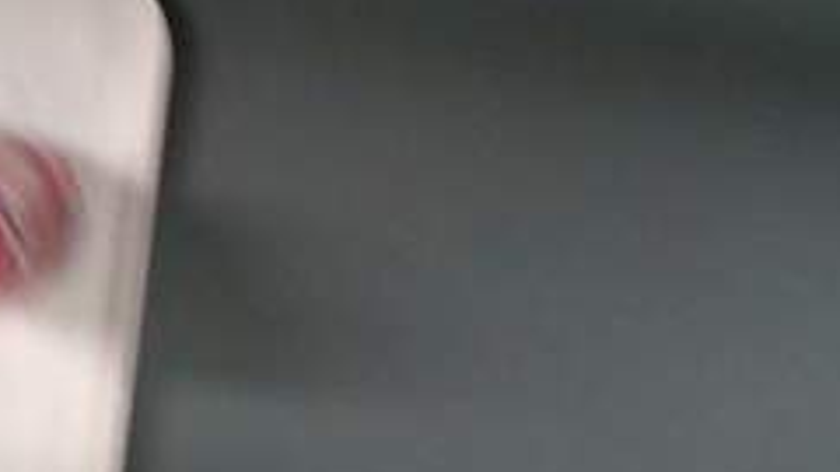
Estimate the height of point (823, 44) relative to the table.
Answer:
0 mm
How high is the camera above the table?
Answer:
418 mm
